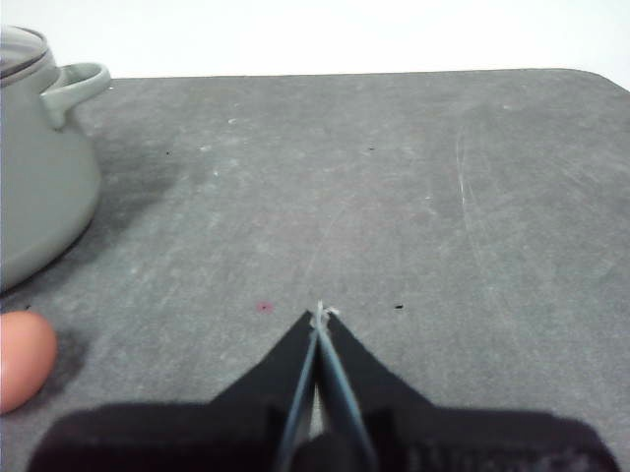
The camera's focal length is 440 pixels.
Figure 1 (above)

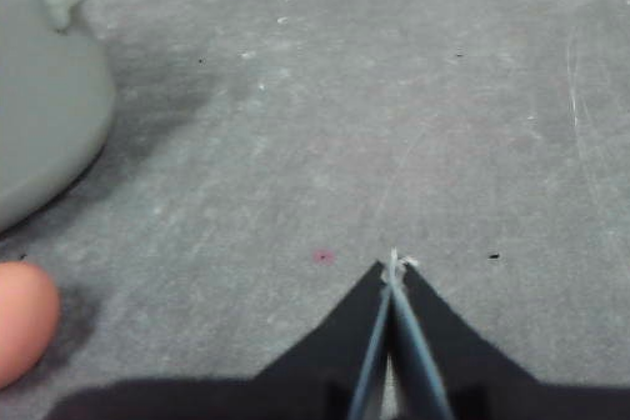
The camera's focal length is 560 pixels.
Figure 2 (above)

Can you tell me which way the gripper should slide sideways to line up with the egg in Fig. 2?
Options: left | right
left
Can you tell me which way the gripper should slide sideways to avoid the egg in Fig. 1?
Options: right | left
right
